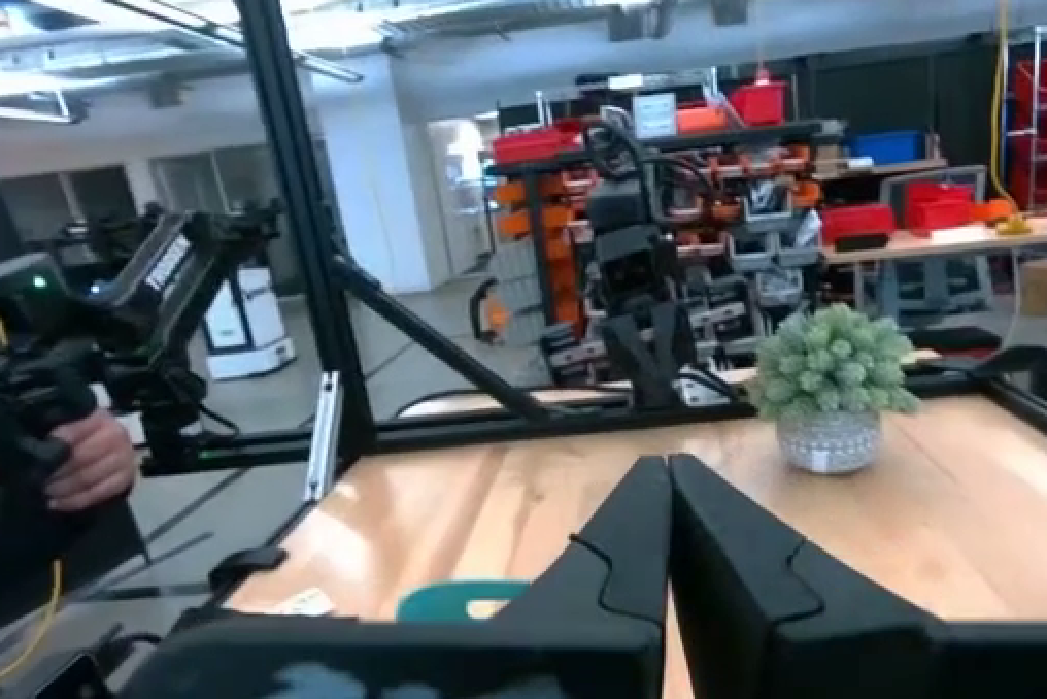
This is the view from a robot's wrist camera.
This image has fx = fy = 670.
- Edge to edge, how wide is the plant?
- 12.2 centimeters
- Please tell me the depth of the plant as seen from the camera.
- 55.2 centimeters
